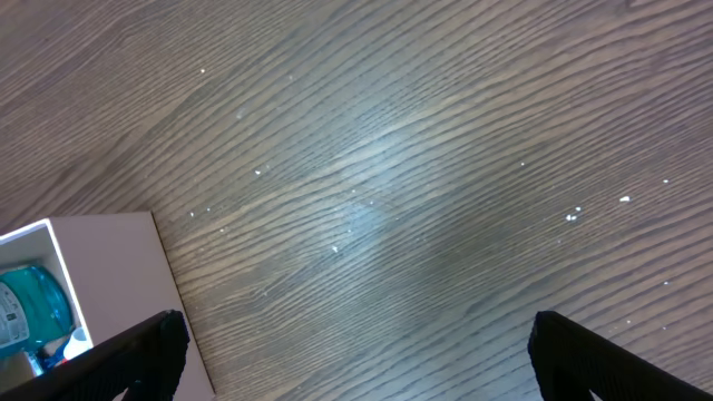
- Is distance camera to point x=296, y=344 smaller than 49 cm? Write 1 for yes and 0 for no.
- 1
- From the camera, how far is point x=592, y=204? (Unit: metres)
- Depth: 0.291 m.
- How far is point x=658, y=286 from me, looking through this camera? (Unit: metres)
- 0.285 m, roughly.
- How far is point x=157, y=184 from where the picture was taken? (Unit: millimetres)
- Its depth is about 347 mm.
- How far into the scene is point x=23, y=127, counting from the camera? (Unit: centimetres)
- It's about 36.9 cm away.
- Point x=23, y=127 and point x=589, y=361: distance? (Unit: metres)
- Roughly 0.500 m.
